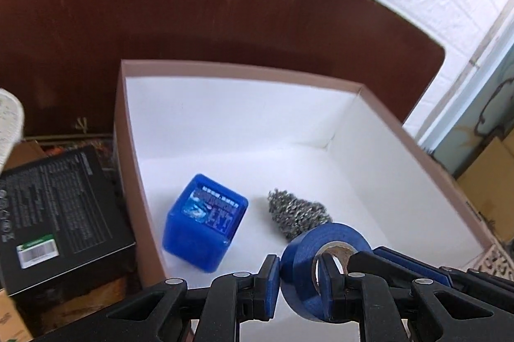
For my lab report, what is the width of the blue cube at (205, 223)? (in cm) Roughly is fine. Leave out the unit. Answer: 5
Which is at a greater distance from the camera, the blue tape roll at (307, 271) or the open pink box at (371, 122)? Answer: open pink box
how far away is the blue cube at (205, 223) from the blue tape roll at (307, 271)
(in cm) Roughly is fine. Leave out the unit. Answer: 11
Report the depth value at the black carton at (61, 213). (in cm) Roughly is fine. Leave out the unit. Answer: 16
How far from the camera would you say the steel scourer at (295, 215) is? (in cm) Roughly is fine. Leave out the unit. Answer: 31
